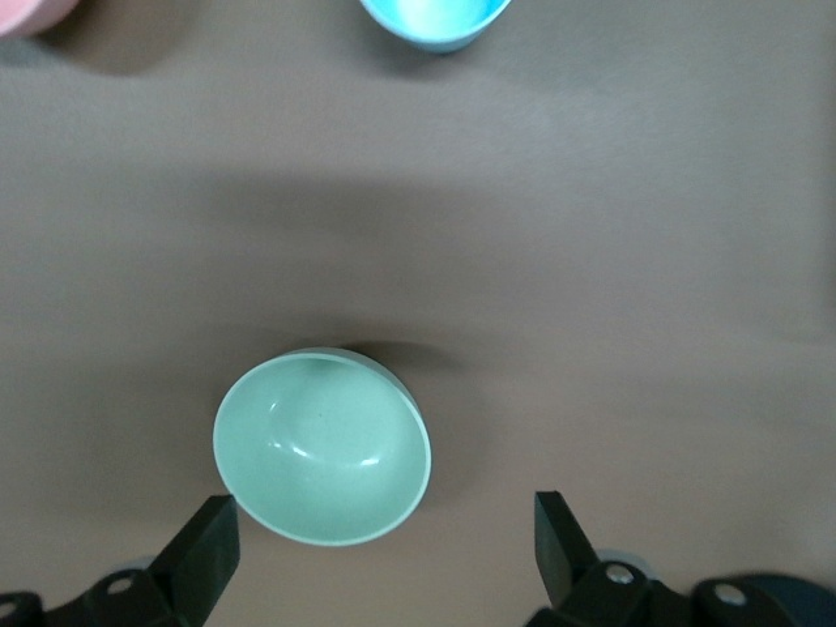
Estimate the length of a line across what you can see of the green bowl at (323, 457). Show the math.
Real size ≈ 14.0 cm
Edge pixels: (214, 447), (429, 447)
Apparent size = 429 - 214 = 215 px
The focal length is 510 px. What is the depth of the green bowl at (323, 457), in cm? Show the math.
Depth = focal length · real size / apparent size = 510 · 14.0 / 215 = 33.2 cm
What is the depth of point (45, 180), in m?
0.321
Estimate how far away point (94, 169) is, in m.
0.316
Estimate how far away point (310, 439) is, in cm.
36.3
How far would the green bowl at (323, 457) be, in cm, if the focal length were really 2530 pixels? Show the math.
Depth = focal length · real size / apparent size = 2530 · 14.0 / 215 = 164.7 cm
